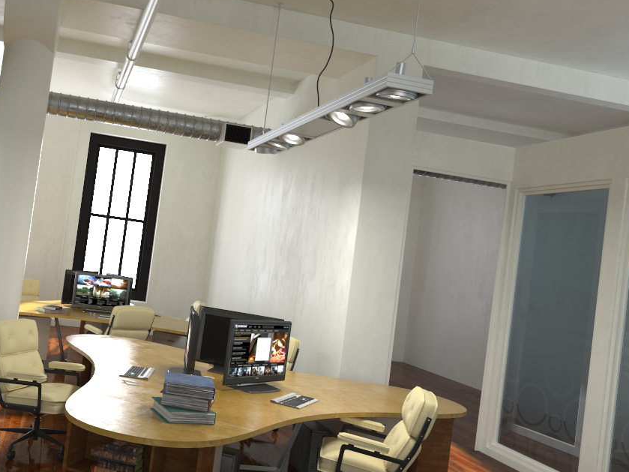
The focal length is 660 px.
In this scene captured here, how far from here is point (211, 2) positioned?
6.76 meters

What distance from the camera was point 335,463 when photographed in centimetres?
462

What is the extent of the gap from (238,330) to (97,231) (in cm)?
1632

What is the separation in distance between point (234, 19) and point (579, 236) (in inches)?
159

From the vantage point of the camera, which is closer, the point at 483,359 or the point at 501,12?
the point at 501,12

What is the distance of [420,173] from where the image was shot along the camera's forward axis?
10956 mm

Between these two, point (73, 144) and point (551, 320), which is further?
point (73, 144)

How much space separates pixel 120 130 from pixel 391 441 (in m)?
10.0

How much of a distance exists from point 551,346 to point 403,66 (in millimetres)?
4114

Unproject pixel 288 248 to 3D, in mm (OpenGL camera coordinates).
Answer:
(-367, -165, -9264)

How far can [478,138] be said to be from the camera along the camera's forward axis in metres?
12.5

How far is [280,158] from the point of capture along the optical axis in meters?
10.1

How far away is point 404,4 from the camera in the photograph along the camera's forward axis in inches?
267

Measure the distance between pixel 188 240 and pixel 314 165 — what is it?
18.3 feet

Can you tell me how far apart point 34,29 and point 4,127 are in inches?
40.4

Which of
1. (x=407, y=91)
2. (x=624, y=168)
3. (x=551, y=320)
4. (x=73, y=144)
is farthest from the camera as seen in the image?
(x=73, y=144)

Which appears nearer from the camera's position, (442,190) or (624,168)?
(624,168)

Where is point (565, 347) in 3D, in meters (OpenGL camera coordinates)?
(2.39, -1.08, -7.09)

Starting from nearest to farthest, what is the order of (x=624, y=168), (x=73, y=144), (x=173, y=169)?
(x=624, y=168) → (x=73, y=144) → (x=173, y=169)

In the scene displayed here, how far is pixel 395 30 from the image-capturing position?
749cm

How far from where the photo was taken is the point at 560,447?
6.98 metres

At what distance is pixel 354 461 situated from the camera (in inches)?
183

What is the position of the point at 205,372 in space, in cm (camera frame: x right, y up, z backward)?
(-95, -120, -577)
